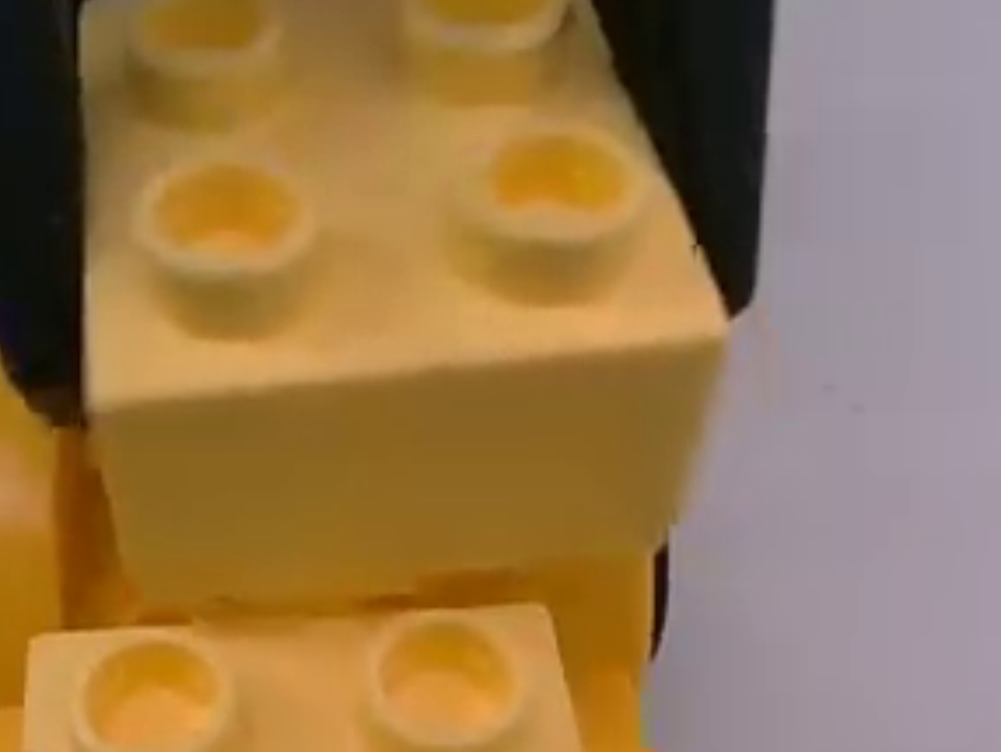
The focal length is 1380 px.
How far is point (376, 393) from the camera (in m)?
0.070
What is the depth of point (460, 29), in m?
0.081
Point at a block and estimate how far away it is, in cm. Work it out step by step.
Pixel: (411, 316)
Edge pixels: (86, 306), (696, 252)
Apparent span = √((696 − 86)² + (306 − 252)²) = 612 px
Actual span ≈ 3.2 cm
Depth = focal length × actual span / apparent span = 1380 × 3.2 / 612 = 7.2 cm
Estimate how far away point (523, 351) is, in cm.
7.0
